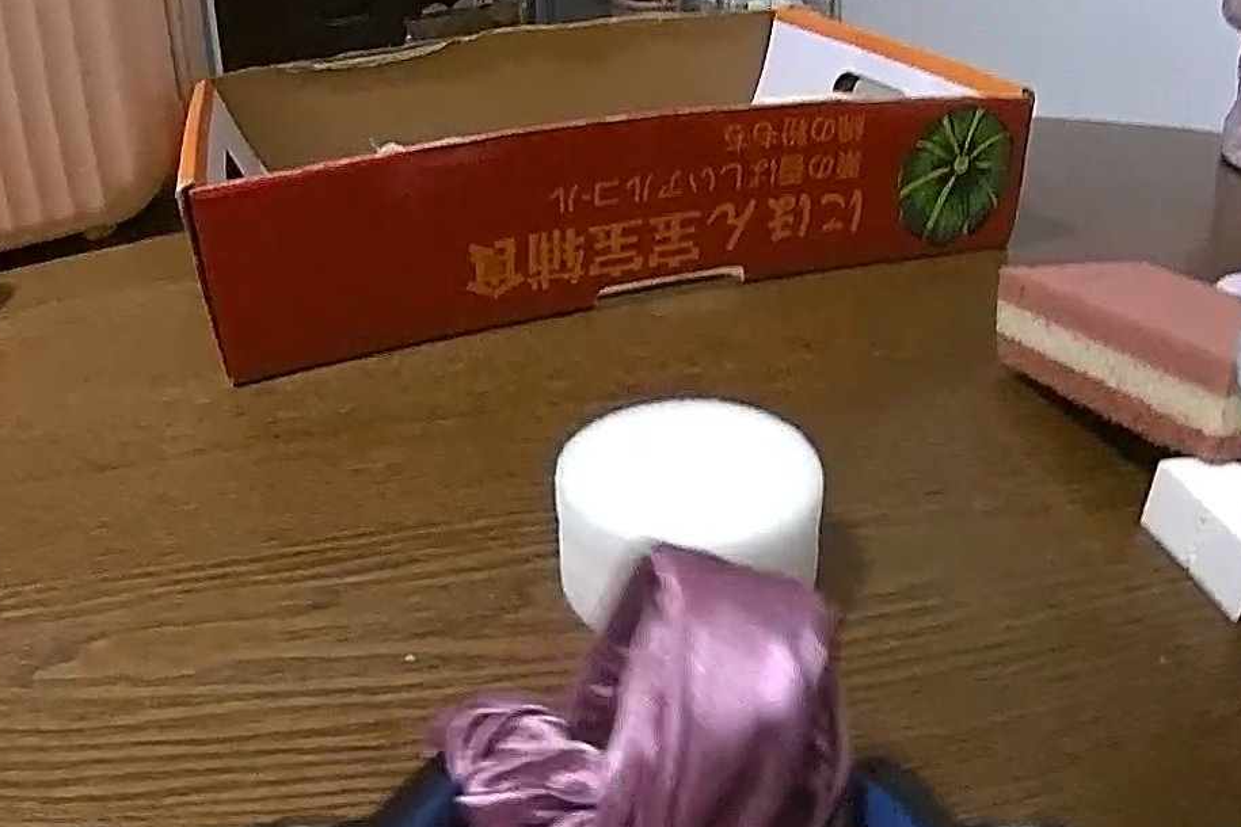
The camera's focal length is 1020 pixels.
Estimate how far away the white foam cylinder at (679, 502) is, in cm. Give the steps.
True size ≈ 5.8 cm
Opposite edges: (556, 527), (824, 475)
Apparent size = sqrt((824 - 556)^2 + (527 - 475)^2) = 273 px
Distance = focal length * true size / apparent size = 1020 * 5.8 / 273 = 21.7 cm
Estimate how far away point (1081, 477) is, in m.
0.273
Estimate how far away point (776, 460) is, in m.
0.221
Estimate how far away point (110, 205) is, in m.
0.428
